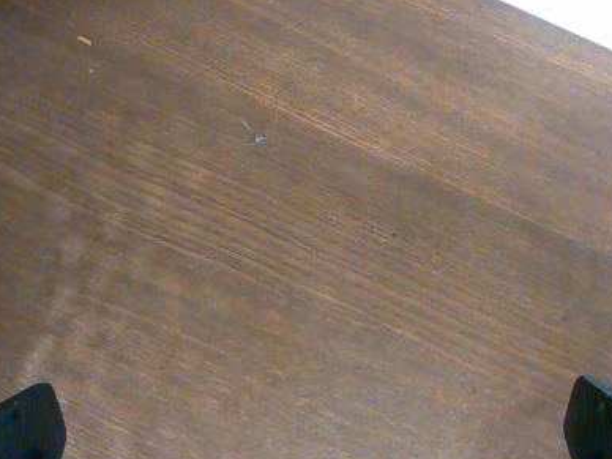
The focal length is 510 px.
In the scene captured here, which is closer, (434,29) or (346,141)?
(346,141)

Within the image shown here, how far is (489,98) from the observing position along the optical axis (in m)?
0.35

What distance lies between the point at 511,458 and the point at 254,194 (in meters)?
0.22

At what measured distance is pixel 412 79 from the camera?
1.129ft

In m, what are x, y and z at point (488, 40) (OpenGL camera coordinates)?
(0.128, 0.133, -0.356)

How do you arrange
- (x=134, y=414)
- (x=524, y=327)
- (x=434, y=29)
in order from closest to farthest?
(x=134, y=414) < (x=524, y=327) < (x=434, y=29)

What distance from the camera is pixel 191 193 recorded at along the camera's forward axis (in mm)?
315

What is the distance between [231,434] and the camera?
289mm

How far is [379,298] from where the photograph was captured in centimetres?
31.2

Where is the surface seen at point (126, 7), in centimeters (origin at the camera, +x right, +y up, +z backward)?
(-11.7, 14.5, -33.6)

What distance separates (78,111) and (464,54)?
258 millimetres

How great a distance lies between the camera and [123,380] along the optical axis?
0.951ft

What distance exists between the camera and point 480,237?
1.069 ft

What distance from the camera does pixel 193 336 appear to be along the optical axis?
298 mm

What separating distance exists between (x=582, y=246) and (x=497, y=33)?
0.522 feet

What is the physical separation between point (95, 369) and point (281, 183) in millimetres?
152

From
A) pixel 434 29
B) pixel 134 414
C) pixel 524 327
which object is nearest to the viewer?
pixel 134 414

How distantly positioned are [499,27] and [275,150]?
18.6 centimetres

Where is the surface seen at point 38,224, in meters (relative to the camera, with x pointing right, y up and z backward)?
(-0.156, 0.003, -0.302)

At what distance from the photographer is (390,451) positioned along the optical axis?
29.5 cm

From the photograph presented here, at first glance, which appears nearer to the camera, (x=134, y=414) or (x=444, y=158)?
(x=134, y=414)

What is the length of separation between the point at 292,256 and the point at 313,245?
1.4cm
